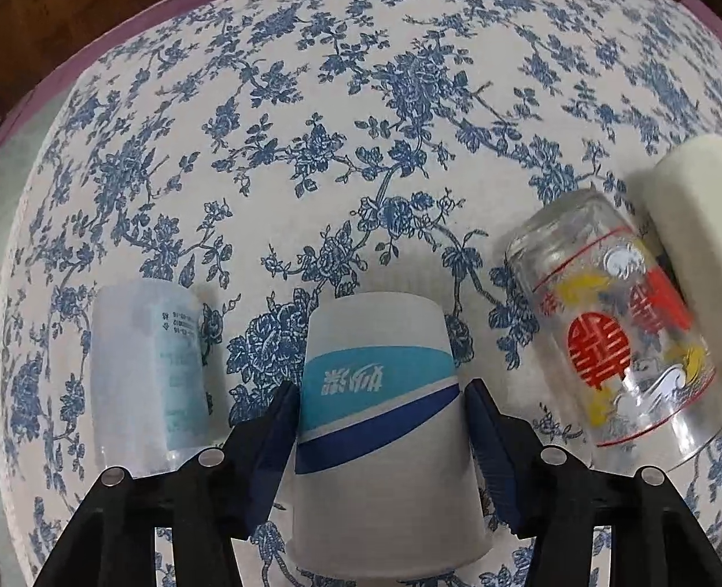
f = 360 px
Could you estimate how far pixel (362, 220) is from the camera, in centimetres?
Pixel (362, 220) appears at a camera distance of 17.8 cm.
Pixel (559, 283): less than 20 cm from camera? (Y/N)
Y
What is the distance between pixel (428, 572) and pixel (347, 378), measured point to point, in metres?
The Euclidean distance from pixel (428, 572) to pixel (347, 378) measures 0.060 m.
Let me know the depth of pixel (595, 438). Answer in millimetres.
The depth of pixel (595, 438) is 103 mm.
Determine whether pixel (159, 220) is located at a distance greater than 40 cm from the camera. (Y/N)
N
